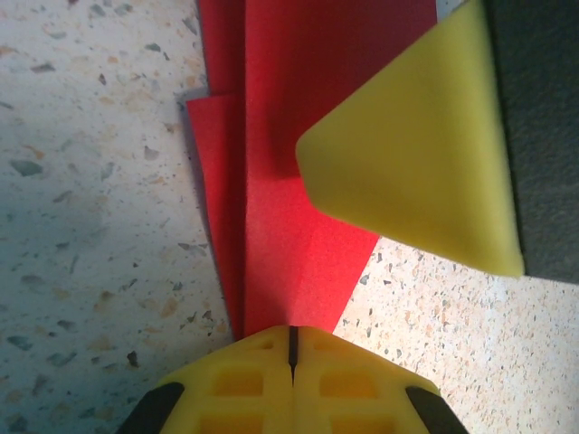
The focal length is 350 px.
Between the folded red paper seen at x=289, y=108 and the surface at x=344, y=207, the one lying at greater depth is the folded red paper seen at x=289, y=108.
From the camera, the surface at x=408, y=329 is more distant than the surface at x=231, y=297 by 1.8 inches.
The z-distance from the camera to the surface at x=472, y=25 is 1.6 inches.
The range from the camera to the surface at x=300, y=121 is 3.7 inches.
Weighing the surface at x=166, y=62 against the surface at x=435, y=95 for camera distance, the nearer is the surface at x=435, y=95.
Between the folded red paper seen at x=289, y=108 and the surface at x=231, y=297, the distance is 2.0 inches.
